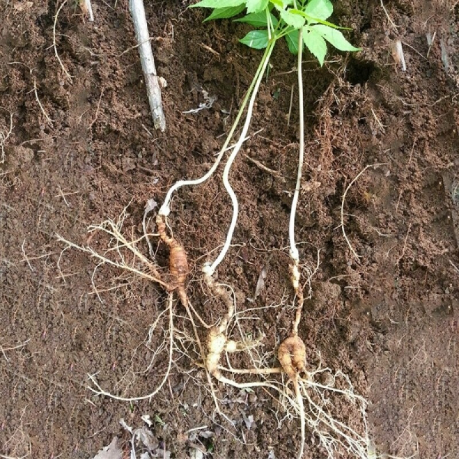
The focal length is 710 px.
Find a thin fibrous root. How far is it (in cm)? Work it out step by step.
Pixel: (343, 201)
Opposite edges: (350, 252), (365, 166)
Apparent span = √((365 − 350)² + (252 − 166)²) = 87 px
True span ≈ 5.9 cm
Depth = focal length × true span ÷ apparent span = 710 × 5.9 ÷ 87 = 48.1 cm
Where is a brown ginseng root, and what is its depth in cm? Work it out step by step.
Pixel: (221, 335)
Opposite edges: (220, 284), (225, 382)
Apparent span = √((225 − 220)² + (382 − 284)²) = 98 px
True span ≈ 6.4 cm
Depth = focal length × true span ÷ apparent span = 710 × 6.4 ÷ 98 = 46.4 cm
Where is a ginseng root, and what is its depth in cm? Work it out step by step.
Pixel: (174, 261)
Opposite edges: (162, 216), (187, 310)
Apparent span = √((187 − 162)² + (310 − 216)²) = 97 px
True span ≈ 6.3 cm
Depth = focal length × true span ÷ apparent span = 710 × 6.3 ÷ 97 = 46.1 cm
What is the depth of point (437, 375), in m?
0.480
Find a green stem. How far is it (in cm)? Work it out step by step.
Pixel: (234, 154)
Opposite edges: (210, 275), (270, 41)
Apparent span = √((270 − 210)² + (275 − 41)²) = 242 px
True span ≈ 15.5 cm
Depth = focal length × true span ÷ apparent span = 710 × 15.5 ÷ 242 = 45.5 cm
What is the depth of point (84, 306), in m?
0.457
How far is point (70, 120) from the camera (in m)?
0.463
